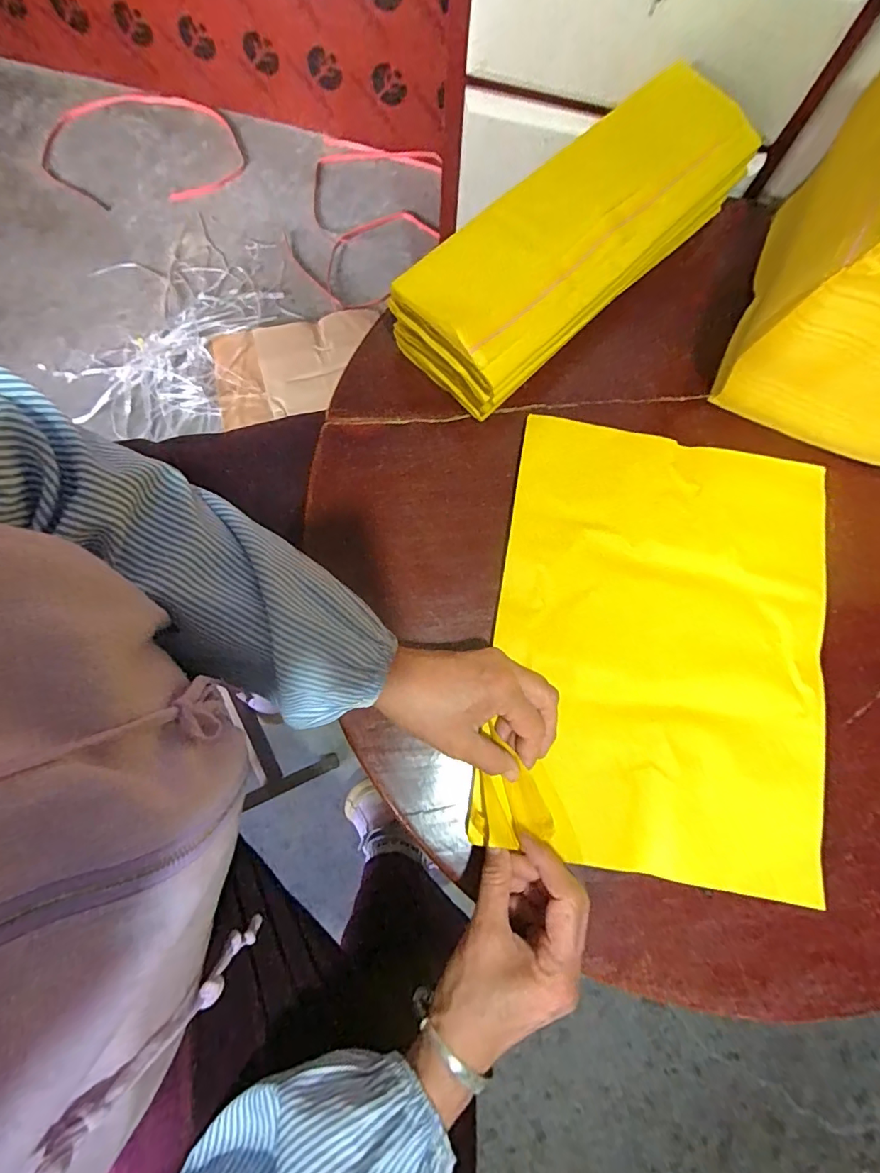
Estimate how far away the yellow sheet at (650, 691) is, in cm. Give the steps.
Opposite edges: (666, 438), (666, 881)
Actual size ~ 35.9 cm
Size in pixels = 881 - 438 = 443 px
Focal length ~ 490 px
Distance from the camera = focal length * actual size / size in pixels = 490 * 35.9 / 443 = 39.7 cm
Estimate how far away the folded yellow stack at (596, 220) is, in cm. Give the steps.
Opposite edges: (418, 368), (728, 96)
Actual size ~ 36.9 cm
Size in pixels = sqrt((728 - 418)**2 + (368 - 96)**2) = 412 px
Distance from the camera = focal length * actual size / size in pixels = 490 * 36.9 / 412 = 43.9 cm
